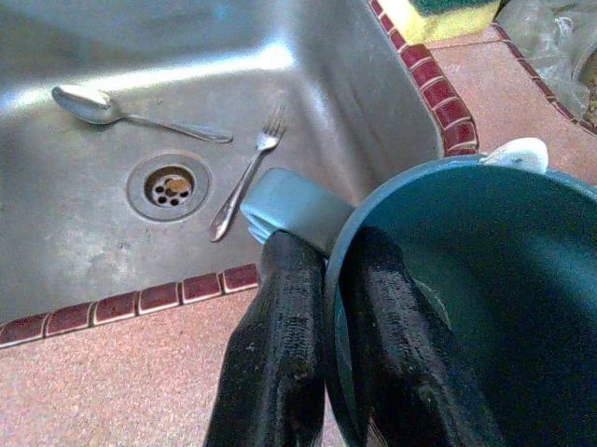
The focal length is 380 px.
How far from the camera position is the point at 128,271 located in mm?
342

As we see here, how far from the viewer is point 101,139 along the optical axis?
0.398m

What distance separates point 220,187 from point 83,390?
0.825ft

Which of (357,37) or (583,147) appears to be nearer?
(583,147)

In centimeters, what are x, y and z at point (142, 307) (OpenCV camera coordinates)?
(-7.3, 4.0, 17.3)

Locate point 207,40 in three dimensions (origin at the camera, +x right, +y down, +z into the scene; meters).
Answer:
(-0.099, -0.195, 0.400)

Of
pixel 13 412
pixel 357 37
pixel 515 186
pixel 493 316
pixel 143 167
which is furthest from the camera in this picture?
pixel 143 167

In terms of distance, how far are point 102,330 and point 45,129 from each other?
32.1 cm

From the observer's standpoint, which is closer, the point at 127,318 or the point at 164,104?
the point at 127,318

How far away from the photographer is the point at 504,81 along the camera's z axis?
0.820 feet

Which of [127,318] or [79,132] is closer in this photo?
[127,318]

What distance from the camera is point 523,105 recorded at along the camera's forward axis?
0.242m

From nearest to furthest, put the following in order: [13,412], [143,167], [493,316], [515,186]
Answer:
[515,186], [493,316], [13,412], [143,167]

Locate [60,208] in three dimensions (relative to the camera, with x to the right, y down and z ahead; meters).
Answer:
(-0.234, -0.013, 0.363)

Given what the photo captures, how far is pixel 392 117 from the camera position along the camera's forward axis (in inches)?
11.53

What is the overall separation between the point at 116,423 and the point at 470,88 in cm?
27.2

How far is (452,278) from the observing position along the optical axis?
0.122 metres

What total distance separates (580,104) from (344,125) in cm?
28.6

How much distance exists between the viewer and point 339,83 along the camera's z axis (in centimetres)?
37.3

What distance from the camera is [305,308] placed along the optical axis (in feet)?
0.200

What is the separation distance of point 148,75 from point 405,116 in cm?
29.2

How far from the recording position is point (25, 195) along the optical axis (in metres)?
0.362
